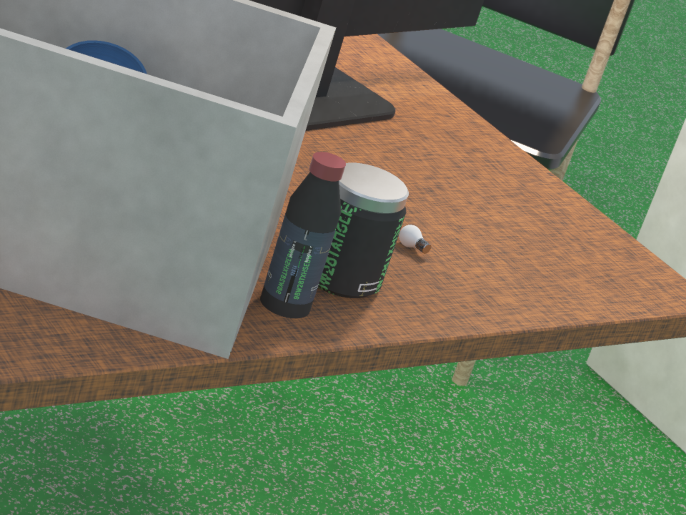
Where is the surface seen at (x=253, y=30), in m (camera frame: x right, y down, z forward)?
(-0.083, -0.210, 1.566)

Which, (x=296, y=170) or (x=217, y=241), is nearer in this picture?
(x=217, y=241)

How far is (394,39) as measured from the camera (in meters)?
3.052

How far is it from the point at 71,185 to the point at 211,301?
5.89 inches

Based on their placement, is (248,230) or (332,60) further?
(332,60)

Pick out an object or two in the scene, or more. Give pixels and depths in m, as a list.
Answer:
- bulb (414, 239): 1.706 m

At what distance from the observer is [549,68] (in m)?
4.634

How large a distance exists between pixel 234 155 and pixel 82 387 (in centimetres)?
22.2

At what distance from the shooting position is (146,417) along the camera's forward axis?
2.612 m

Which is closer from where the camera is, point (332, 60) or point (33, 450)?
point (332, 60)

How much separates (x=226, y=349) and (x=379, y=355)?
0.554 feet

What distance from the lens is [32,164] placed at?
4.518ft

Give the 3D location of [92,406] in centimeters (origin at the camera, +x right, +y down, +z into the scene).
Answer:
(-38.4, 22.8, 259.7)

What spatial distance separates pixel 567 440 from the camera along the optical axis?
2.908 metres

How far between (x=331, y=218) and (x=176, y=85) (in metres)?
0.212

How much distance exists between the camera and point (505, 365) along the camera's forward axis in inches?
121.27

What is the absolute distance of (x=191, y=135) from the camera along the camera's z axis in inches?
53.14

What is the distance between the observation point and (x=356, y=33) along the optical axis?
6.611 feet
